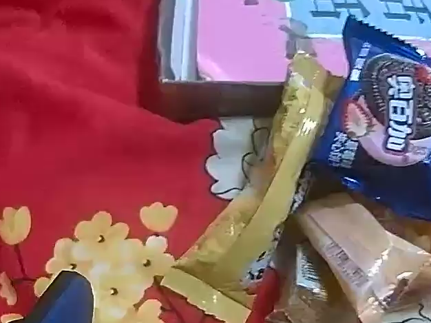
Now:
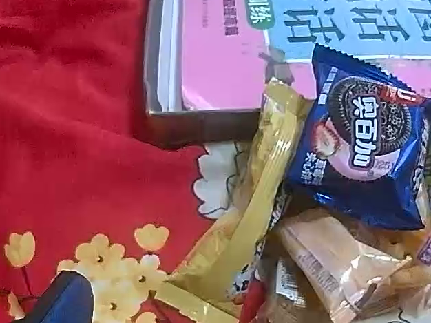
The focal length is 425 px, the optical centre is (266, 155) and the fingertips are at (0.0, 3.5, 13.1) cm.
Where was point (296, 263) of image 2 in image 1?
[318, 252]
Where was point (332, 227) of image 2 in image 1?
[359, 215]
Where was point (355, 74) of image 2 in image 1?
[389, 52]
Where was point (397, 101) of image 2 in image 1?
out of view
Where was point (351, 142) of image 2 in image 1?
[385, 124]
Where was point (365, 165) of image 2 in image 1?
[400, 149]
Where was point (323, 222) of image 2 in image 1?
[349, 208]
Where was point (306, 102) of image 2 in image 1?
[333, 79]
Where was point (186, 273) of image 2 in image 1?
[197, 258]
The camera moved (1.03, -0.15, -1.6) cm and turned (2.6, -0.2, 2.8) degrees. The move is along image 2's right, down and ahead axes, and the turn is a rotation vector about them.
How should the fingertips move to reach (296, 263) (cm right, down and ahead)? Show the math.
In image 1: (318, 252)
Lens distortion: small
With the camera's turn undone = (318, 252) rotated by (-2.6, 0.2, -2.8) degrees = (325, 270)
Disparity in x = 325 - 296 = 29 px
Pixels from centre = 325 - 266 = 59 px
Depth = (focal length · move right - pixels from centre · move ahead) / disparity = (425 · 1.03 - 59 · (-1.6)) / 29 = (437.75 - (-94.4)) / 29 = 532.15 / 29 = 18.3 cm
Right of the camera = (x - centre x) · depth / focal length = (296 - 266) · 18.3 / 425 = 1.3 cm
Down from the camera = (y - centre y) · depth / focal length = (263 - 155) · 18.3 / 425 = 4.7 cm
Offset = (right, down, depth) - fingertips = (1.3, 4.7, 18.3) - (0.0, 3.5, 13.1) = (1.3, 1.2, 5.2) cm
Between the fingers? no
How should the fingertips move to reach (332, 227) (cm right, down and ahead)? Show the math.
In image 1: (359, 215)
Lens distortion: small
With the camera's turn undone = (359, 215) rotated by (-2.6, 0.2, -2.8) degrees = (365, 230)
Disparity in x = 365 - 332 = 33 px
Pixels from centre = 365 - 266 = 99 px
Depth = (focal length · move right - pixels from centre · move ahead) / disparity = (425 · 1.03 - 99 · (-1.6)) / 33 = (437.75 - (-158.4)) / 33 = 596.15 / 33 = 18.1 cm
Right of the camera = (x - centre x) · depth / focal length = (332 - 266) · 18.1 / 425 = 2.8 cm
Down from the camera = (y - centre y) · depth / focal length = (227 - 155) · 18.1 / 425 = 3.1 cm
Offset = (right, down, depth) - fingertips = (2.8, 3.1, 18.1) - (0.0, 3.5, 13.1) = (2.8, -0.4, 5.0) cm
Between the fingers? no
